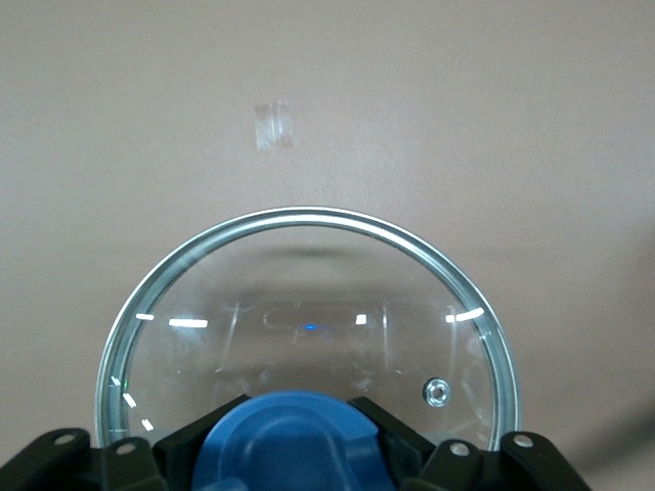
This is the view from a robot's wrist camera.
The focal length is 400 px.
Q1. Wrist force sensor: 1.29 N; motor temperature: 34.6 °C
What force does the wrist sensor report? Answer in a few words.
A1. 1.29 N

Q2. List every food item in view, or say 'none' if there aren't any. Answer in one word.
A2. None

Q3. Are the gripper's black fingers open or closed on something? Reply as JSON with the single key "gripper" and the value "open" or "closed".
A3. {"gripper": "closed"}

Q4. ok so pixel column 346, row 224 and pixel column 34, row 205, which one is further away from the camera in this shot
A4. Pixel column 34, row 205

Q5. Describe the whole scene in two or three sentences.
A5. A round, clear glass lid with a shiny silver rim and a small metal-ringed vent hole sits in front of a plain beige surface. A rounded blue part is at the bottom of the view, with black gripper parts on both sides of it. A small piece of clear tape is stuck to the surface above the lid.

